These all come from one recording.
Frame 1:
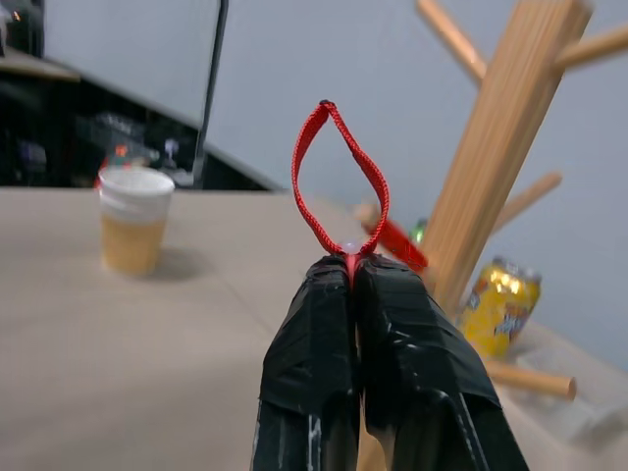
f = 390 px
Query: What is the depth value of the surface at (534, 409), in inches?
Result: 15 inches.
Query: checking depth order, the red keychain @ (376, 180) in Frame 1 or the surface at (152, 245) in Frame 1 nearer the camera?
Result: Looks like the red keychain @ (376, 180) in Frame 1.
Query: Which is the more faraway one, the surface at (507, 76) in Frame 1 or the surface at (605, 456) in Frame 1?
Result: The surface at (605, 456) in Frame 1, it's more distant.
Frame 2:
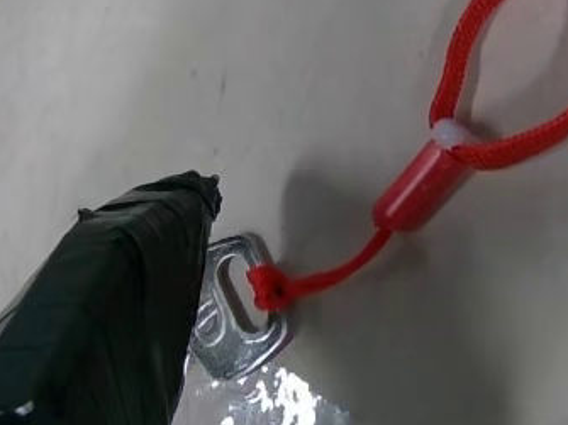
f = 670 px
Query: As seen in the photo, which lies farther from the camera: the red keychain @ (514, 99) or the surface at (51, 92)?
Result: The surface at (51, 92).
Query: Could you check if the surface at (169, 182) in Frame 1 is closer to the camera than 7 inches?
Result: No
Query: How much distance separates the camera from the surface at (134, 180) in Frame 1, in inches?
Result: About 16 inches from the camera.
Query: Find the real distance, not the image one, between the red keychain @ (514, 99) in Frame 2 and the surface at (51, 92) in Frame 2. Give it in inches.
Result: approx 4 inches
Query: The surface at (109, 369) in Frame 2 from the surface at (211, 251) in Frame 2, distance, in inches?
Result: Approximately 2 inches.
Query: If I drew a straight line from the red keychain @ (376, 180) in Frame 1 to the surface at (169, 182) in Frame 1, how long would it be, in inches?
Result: I'd say 13 inches.
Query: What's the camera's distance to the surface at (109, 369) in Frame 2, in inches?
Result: The depth is 3 inches.
